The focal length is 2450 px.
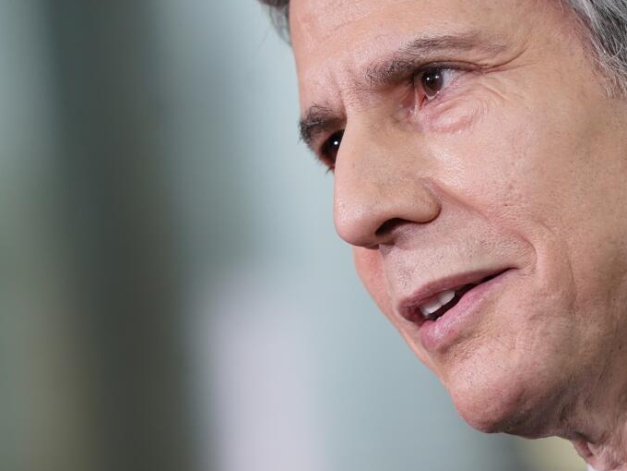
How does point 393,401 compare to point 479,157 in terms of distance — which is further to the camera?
point 393,401

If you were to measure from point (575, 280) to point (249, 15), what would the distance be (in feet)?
13.4

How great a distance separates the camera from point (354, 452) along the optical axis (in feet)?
20.8

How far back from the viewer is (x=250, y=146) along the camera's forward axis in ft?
21.1

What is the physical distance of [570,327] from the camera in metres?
2.55

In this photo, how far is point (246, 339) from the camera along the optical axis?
21.1 ft

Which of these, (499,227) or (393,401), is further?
(393,401)

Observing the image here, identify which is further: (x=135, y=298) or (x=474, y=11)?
(x=135, y=298)

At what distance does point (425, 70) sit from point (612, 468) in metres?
0.52

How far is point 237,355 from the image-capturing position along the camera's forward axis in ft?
20.9

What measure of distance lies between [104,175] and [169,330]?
45 cm

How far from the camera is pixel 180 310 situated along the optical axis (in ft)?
21.2

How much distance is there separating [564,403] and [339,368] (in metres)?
3.76

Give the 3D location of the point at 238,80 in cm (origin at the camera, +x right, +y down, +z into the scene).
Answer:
(-20, -41, 649)

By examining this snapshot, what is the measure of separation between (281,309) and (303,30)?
3.52 m

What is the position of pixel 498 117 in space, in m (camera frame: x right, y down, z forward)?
(0.19, -0.12, 2.55)

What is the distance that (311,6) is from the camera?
290cm

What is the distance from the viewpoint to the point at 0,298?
6415mm

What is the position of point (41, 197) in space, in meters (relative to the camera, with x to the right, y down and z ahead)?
(-0.72, -0.10, 6.50)

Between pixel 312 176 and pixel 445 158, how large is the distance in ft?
12.7

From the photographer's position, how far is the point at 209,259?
6.46m

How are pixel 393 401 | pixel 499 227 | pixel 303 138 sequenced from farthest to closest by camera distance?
pixel 393 401, pixel 303 138, pixel 499 227

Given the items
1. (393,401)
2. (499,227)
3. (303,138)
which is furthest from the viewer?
(393,401)
